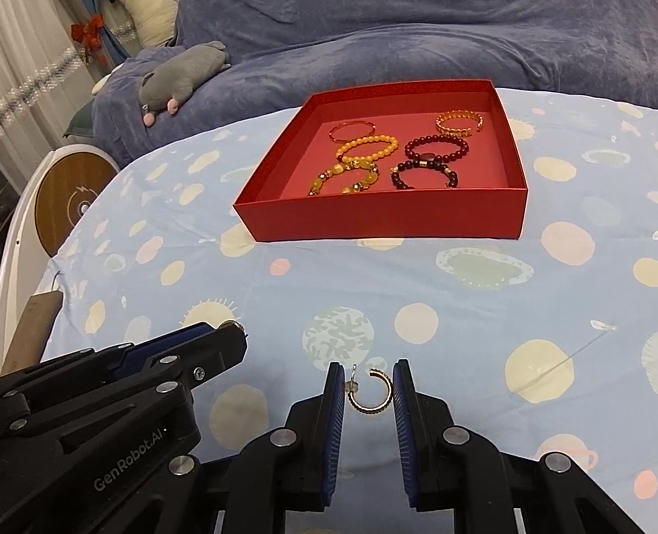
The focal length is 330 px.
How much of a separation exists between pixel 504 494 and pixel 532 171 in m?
0.315

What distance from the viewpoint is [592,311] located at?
17.5 cm

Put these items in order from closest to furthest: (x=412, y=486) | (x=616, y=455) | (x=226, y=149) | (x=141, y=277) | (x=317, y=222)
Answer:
(x=412, y=486) < (x=616, y=455) < (x=317, y=222) < (x=141, y=277) < (x=226, y=149)

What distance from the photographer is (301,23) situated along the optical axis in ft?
3.604

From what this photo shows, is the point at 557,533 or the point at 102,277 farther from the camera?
the point at 102,277

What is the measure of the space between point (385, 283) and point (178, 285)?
0.211m

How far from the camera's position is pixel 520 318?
19.3 cm

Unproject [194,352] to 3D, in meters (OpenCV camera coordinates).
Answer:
(-0.054, 0.033, 0.123)

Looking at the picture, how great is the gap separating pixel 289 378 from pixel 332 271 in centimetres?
9.2

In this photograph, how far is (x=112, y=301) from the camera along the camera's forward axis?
345 millimetres

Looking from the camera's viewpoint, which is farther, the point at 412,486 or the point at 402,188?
the point at 402,188

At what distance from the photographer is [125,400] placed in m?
0.074

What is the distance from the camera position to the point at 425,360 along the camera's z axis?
0.198m

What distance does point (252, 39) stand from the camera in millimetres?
1221

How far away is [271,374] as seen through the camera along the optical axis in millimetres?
225

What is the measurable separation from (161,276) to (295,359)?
205 mm

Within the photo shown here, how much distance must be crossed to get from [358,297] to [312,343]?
0.047m

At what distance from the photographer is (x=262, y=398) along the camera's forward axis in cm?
21.5

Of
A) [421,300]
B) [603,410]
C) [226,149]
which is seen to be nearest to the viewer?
[603,410]

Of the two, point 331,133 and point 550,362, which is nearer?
point 550,362

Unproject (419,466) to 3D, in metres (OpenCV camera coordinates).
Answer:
(0.020, 0.047, 0.066)

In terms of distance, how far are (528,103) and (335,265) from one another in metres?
0.368

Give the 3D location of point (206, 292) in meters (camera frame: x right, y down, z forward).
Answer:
(-0.115, 0.022, 0.299)
